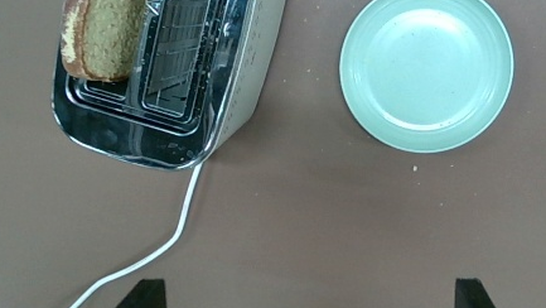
The slice at (102, 17) relative to the end effector axis, up/down, as seen from the wrist camera? A rough figure will do.
110mm up
On which side, left or right, of the fingers is the plate at (428, 51)?
Right
From the tips of the fingers, how far forward along the approach axis is the plate at (428, 51)? A rough figure will do.
Roughly 421mm
On which side, left or right, of the fingers is the slice at (102, 17)?
Left
What's the remaining forward stroke to the slice at (102, 17)? A rough figure will do.
Roughly 223mm
In the camera on the hand, the plate at (428, 51) is how much up or down from the gripper center line? A rough figure will do.
88mm up
